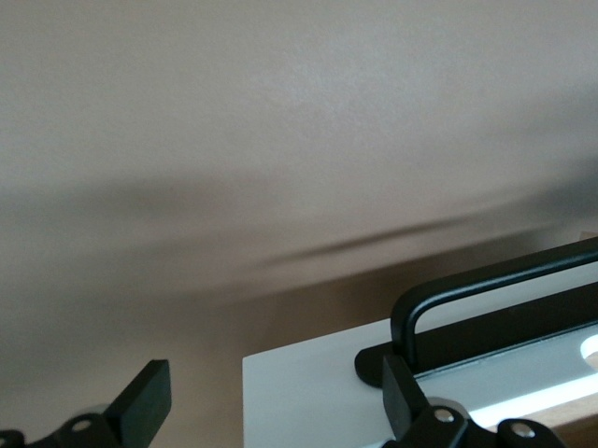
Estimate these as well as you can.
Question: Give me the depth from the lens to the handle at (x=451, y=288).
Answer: 15.6 centimetres

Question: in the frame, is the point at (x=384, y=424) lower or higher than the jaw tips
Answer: lower

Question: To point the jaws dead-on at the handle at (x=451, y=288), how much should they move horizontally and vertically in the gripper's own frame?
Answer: right 7.5 centimetres; up 3.7 centimetres

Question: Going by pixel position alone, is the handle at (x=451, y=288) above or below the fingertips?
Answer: above

